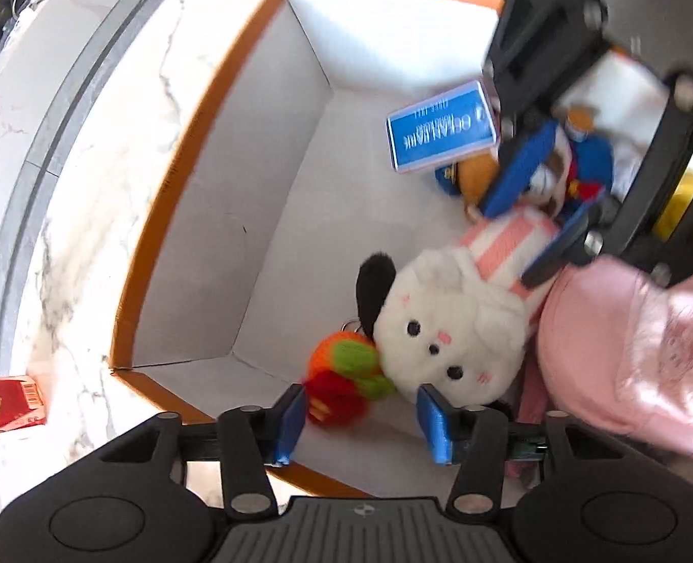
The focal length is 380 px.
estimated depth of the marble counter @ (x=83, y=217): 30.7 centimetres.
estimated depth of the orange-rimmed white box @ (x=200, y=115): 16.0 centimetres.
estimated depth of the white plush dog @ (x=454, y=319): 15.4 centimetres.
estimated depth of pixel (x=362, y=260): 23.0 centimetres.
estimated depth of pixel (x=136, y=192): 29.0 centimetres.
